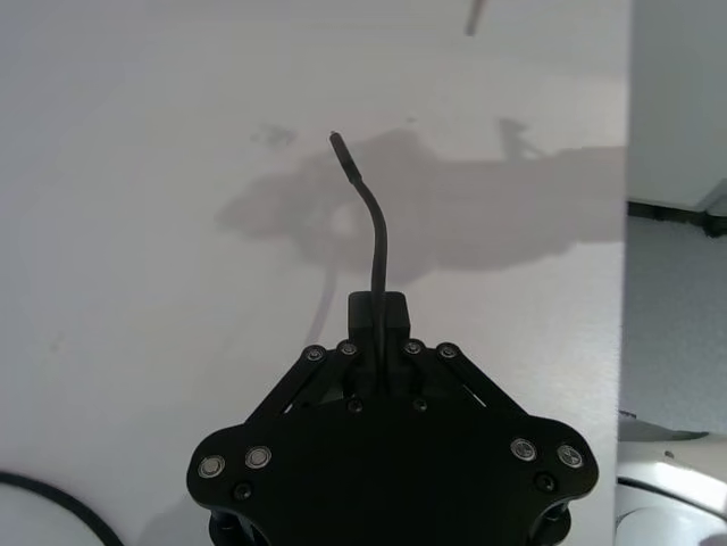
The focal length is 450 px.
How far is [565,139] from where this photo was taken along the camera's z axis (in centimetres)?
29.5

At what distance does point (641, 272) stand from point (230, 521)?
4.160 feet

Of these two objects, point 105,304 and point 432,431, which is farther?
point 105,304

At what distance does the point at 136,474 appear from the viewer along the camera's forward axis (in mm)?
235

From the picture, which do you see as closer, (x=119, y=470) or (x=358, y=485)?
(x=358, y=485)

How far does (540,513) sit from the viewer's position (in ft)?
0.301

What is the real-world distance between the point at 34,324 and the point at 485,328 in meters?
0.270

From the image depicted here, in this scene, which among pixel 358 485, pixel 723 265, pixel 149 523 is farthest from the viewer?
pixel 723 265

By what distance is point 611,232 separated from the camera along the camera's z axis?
0.882 ft

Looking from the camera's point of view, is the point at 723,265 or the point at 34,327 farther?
the point at 723,265

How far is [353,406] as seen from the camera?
119 millimetres

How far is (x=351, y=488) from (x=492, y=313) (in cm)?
17.8

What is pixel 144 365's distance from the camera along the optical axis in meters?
0.260

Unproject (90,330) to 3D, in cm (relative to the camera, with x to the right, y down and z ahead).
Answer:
(-16.5, 3.4, 26.9)

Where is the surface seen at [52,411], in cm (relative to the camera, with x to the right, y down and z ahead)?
(-17.3, 7.6, 24.8)

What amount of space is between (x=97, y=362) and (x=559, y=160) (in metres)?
0.311

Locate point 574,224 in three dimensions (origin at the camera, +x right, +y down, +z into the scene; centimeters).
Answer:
(12.9, -3.1, 27.1)

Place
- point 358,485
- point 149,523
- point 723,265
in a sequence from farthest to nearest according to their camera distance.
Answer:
point 723,265
point 149,523
point 358,485

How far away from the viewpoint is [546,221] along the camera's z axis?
10.73 inches

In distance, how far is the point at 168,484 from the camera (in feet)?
0.765

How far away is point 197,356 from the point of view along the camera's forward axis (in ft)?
0.858

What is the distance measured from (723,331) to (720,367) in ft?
0.319

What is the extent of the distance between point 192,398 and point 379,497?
0.187 m
